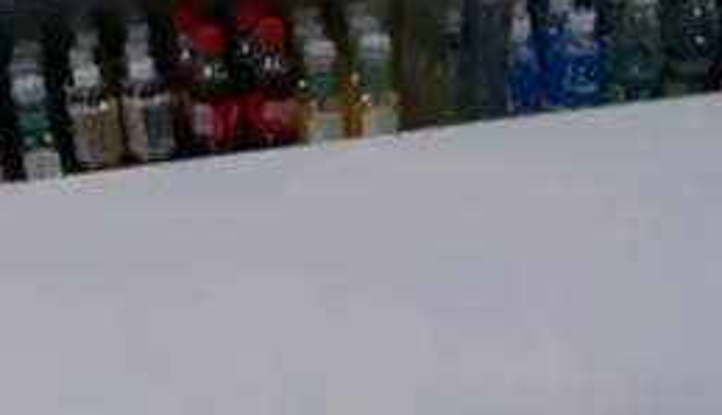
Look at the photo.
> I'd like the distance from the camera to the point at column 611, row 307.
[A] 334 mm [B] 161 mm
A
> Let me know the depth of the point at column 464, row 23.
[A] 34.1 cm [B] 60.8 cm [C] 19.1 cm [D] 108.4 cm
D
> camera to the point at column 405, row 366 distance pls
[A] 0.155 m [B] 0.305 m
B
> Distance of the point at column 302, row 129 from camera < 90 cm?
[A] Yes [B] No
B
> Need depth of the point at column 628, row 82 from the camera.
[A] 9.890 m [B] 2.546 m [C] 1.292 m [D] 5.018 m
C
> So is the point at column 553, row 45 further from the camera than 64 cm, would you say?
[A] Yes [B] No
A
